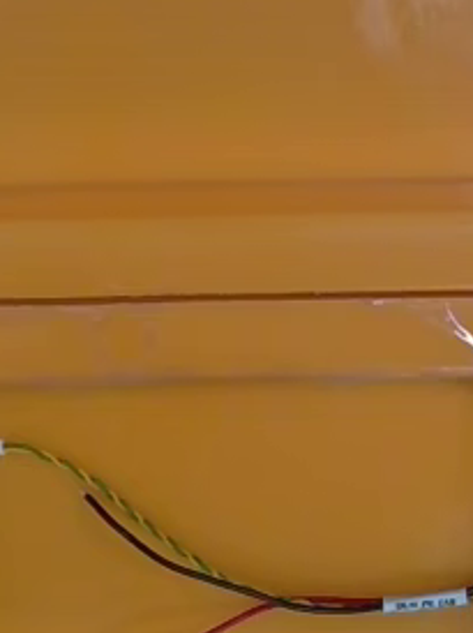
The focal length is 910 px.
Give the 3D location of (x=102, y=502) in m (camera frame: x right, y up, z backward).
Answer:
(-0.037, -0.051, -0.247)

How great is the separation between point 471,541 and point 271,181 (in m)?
0.12

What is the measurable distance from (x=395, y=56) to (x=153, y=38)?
6.0cm

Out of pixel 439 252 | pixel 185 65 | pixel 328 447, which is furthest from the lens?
pixel 328 447

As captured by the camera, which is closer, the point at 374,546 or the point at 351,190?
the point at 351,190

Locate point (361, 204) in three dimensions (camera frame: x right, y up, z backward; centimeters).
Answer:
(2.7, 2.4, -21.1)

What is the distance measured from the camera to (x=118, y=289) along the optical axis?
0.18 m

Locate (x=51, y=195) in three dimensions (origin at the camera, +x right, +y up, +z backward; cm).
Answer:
(-4.6, 3.0, -22.8)

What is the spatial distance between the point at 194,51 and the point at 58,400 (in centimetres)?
9.5

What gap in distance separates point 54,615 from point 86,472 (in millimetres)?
45

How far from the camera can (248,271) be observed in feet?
0.59

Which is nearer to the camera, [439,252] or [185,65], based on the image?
[439,252]

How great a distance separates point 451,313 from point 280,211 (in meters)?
0.04

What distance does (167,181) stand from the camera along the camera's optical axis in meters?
0.24

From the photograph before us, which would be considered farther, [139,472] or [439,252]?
[139,472]

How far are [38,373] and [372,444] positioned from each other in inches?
4.43

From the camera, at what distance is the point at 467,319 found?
0.18m

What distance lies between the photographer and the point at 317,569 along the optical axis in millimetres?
259

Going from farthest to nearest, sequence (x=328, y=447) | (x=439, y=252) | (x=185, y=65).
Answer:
(x=328, y=447), (x=185, y=65), (x=439, y=252)

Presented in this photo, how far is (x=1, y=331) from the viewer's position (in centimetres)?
17.4

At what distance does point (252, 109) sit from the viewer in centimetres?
23.8

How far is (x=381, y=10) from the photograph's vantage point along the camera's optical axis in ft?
0.78

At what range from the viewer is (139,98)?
0.23 meters
